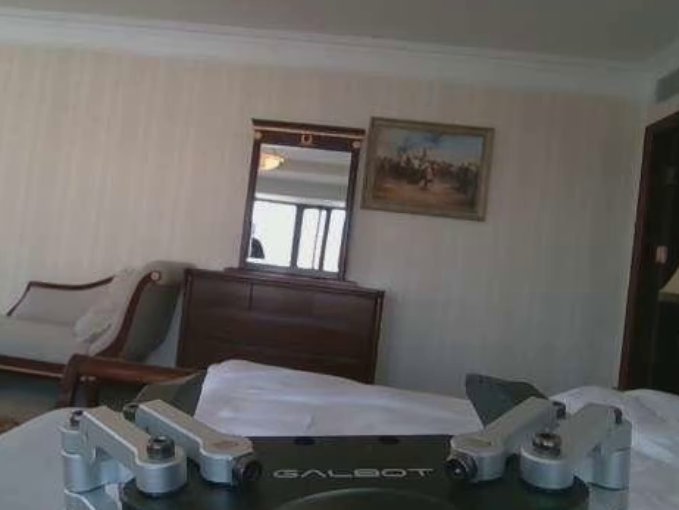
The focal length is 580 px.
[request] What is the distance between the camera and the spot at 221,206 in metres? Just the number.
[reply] 3.78
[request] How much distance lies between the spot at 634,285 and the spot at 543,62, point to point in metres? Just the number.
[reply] 1.51
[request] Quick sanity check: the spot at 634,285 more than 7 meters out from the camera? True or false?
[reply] false
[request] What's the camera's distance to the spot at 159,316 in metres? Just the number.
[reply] 3.35
